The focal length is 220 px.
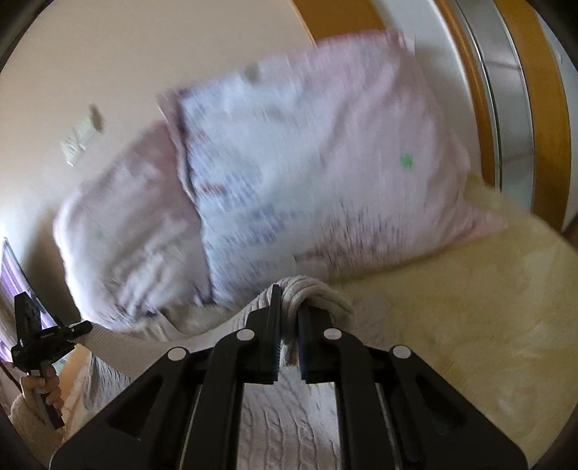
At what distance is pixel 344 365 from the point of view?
0.201ft

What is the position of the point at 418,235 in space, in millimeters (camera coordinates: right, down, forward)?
(154, -1, 232)

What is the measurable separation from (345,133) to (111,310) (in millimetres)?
513

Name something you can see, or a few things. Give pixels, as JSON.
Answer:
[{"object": "beige cable-knit sweater", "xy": [289, 416]}, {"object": "bed", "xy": [487, 307]}]

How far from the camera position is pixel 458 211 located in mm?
239

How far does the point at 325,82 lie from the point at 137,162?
317 mm

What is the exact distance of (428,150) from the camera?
22.0 centimetres

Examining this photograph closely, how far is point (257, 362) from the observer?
6.9 cm

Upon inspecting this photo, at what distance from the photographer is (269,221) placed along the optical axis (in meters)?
0.264

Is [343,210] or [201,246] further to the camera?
[201,246]

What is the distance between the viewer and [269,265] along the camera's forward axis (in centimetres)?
27.3

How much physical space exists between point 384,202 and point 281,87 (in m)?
0.203

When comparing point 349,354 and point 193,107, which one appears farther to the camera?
point 193,107

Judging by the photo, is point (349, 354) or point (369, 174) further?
point (369, 174)

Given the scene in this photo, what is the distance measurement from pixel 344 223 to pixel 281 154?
0.355ft

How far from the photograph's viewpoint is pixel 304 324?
88 millimetres

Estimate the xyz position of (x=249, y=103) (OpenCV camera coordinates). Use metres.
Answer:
(-0.055, -0.186, 0.268)

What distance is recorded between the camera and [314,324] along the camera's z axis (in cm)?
8.8
